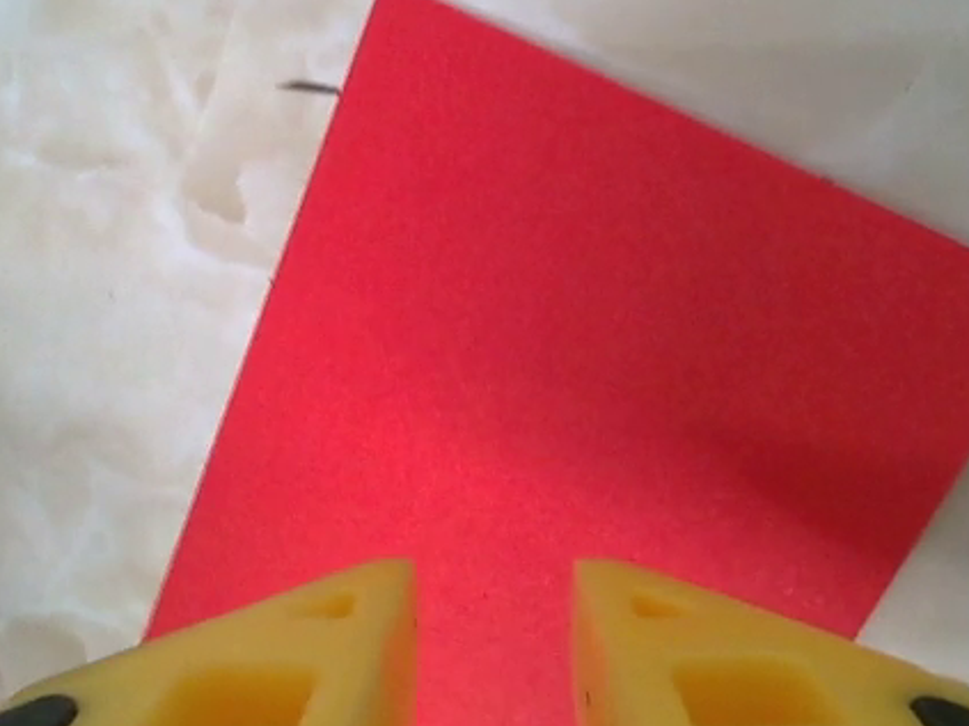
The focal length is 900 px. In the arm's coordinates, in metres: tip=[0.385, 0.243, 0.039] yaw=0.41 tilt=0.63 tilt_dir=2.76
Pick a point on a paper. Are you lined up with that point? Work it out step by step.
Paper: at (605, 344)
Spot straight below the gripper: (599, 519)
Error right in the picture ≈ 0.001 m
Error up in the picture ≈ 0.024 m
Picture right, in the arm's axes = (cos(yaw), sin(yaw)) = (cos(0.41), sin(0.41)) = (0.917, 0.399)
Picture up, in the arm's axes = (-sin(yaw), cos(yaw)) = (-0.399, 0.917)
Move = error right · picture right + error up · picture up = 0.001 · (0.917, 0.399) + 0.024 · (-0.399, 0.917) = (-0.009, 0.022) m
Target = tip + move = (0.385, 0.243) + (-0.009, 0.022) = (0.376, 0.265) m
Length of the move = √((-0.009)² + 0.022²) = 0.024 m
Lined up (within 0.02 m)? 0.024 ≥ 0.02, so no
